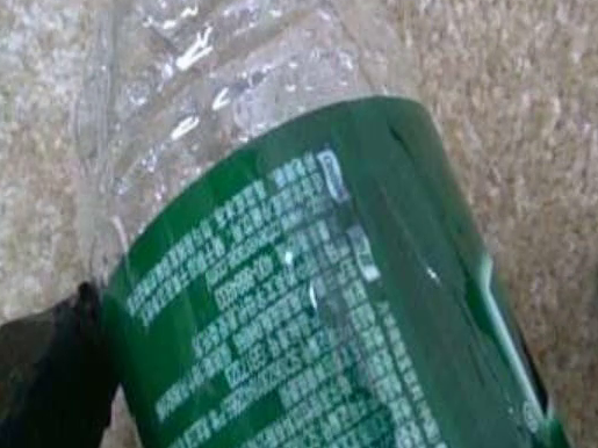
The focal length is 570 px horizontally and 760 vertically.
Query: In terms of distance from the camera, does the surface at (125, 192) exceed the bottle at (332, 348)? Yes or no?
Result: yes
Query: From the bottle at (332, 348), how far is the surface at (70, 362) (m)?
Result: about 0.051 m
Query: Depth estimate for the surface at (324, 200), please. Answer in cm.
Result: about 9.0 cm
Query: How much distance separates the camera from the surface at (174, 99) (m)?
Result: about 0.105 m
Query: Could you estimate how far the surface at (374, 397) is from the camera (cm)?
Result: about 8.4 cm
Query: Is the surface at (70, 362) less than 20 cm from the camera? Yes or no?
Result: yes
